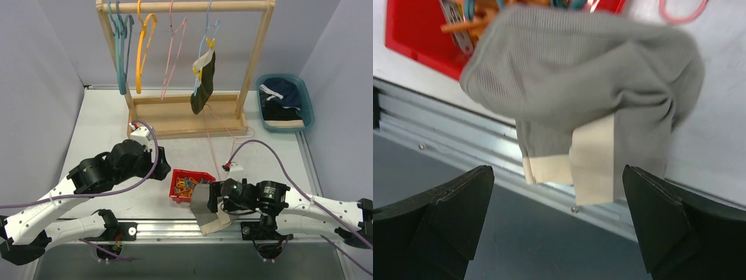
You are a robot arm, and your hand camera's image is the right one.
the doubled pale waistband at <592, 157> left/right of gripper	right
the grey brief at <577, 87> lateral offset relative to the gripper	right 1.7 cm
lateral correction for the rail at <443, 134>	left 15.8 cm
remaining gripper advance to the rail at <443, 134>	12.8 cm
